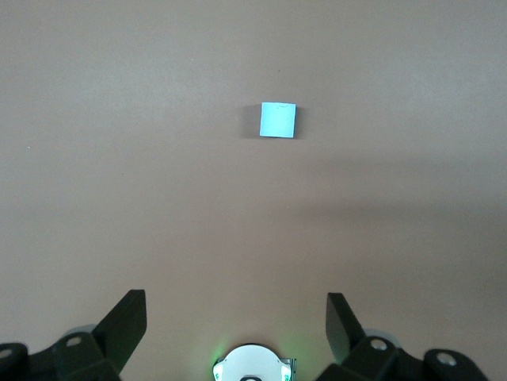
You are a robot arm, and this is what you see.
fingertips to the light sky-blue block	17in
